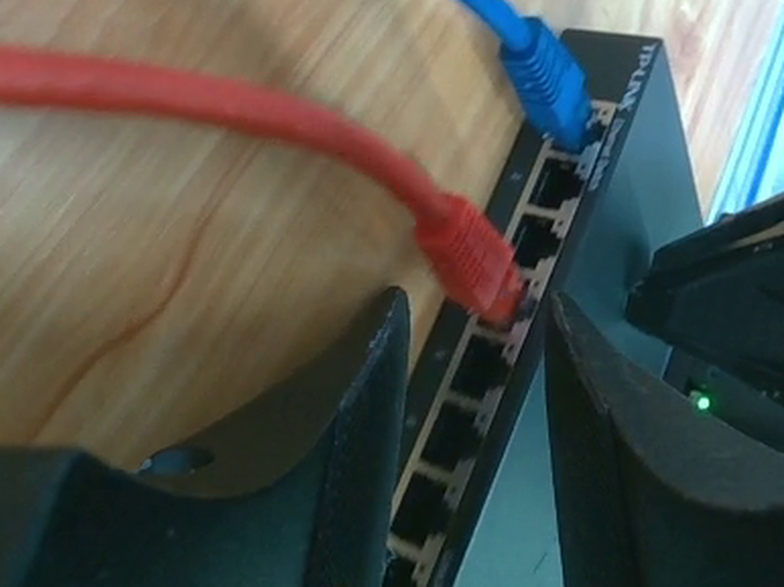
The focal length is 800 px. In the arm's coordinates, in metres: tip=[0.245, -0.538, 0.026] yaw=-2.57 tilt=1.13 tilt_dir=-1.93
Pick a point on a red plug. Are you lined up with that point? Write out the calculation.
Red plug: at (472, 258)
Going straight down, the gripper lands at: (472, 307)
Error right in the picture ≈ -0.002 m
Error up in the picture ≈ 0.011 m
Picture right, in the arm's axes = (cos(yaw), sin(yaw)) = (cos(-2.57), sin(-2.57)) = (-0.841, -0.541)
Picture up, in the arm's axes = (-sin(yaw), cos(yaw)) = (0.541, -0.841)
Move = error right * picture right + error up * picture up = -0.002 * (-0.841, -0.541) + 0.011 * (0.541, -0.841) = (0.008, -0.008) m
New position = tip + move = (0.245, -0.538) + (0.008, -0.008) = (0.253, -0.546) m
Length of the move = sqrt(0.008^2 + (-0.008)^2) = 0.011 m
Lined up (within 0.02 m)? 0.011 < 0.02, so yes
